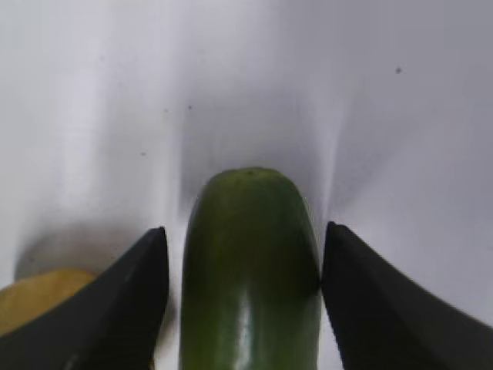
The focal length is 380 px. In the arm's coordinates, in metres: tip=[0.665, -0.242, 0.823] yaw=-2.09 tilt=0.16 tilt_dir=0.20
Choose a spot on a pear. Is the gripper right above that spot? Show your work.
Pear: at (38, 297)
Spot straight below the gripper: (244, 250)
Gap right in the image ≈ -0.065 m
Gap up in the image ≈ -0.014 m
Image right, in the arm's axes = (cos(yaw), sin(yaw)) = (cos(-2.09), sin(-2.09)) = (-0.496, -0.868)
Image up, in the arm's axes = (-sin(yaw), cos(yaw)) = (0.868, -0.496)
Move = gap right × image right + gap up × image up = -0.065 × (-0.496, -0.868) + (-0.014) × (0.868, -0.496) = (0.020, 0.063) m
Target = tip + move = (0.665, -0.242) + (0.020, 0.063) = (0.685, -0.179) m
Distance to move = √(0.020² + 0.063²) = 0.066 m
Lined up (within 0.02 m)? 0.066 ≥ 0.02, so no
